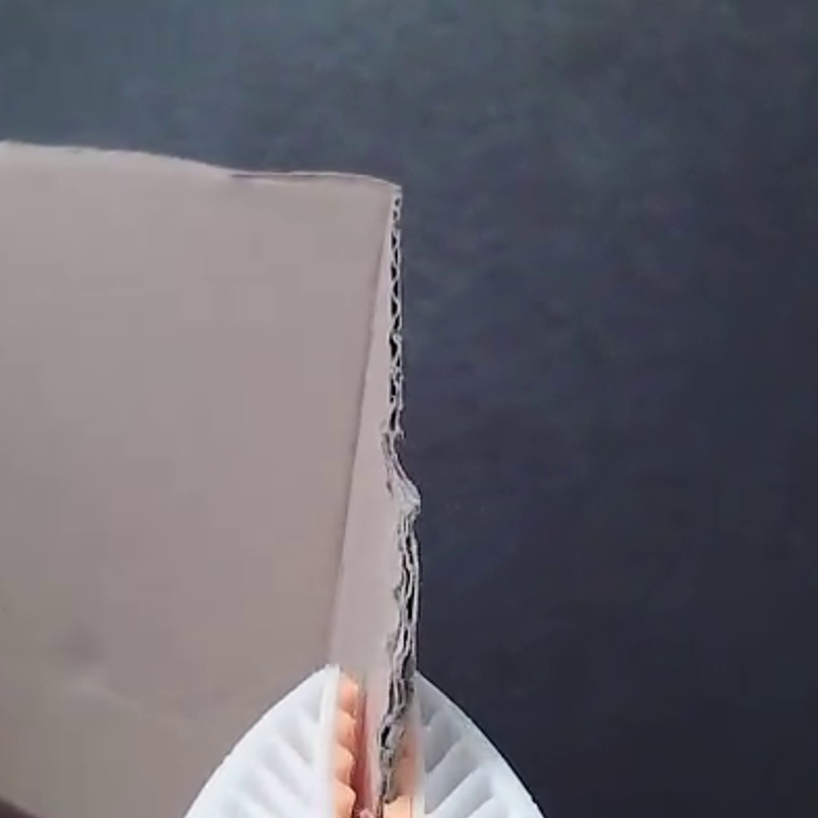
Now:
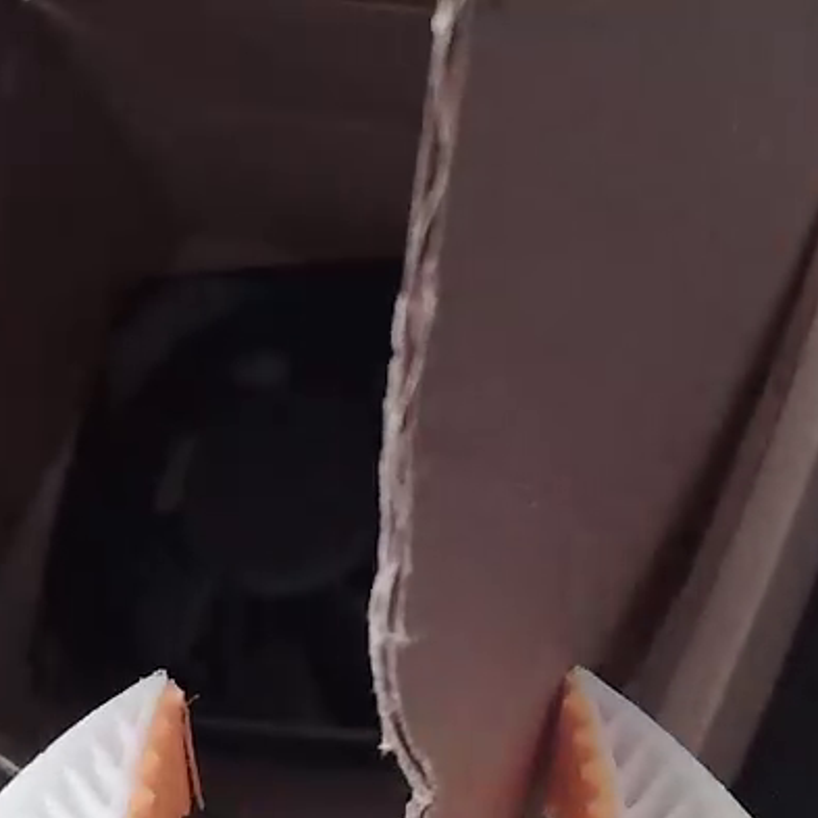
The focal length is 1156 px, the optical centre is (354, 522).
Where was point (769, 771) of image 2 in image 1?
out of view
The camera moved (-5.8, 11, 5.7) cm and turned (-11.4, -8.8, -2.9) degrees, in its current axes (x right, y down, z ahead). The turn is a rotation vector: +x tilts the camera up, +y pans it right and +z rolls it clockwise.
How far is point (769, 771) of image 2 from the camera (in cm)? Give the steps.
Same point in image 1: out of view, so can't triangulate
Estimated depth ~ 19.4 cm
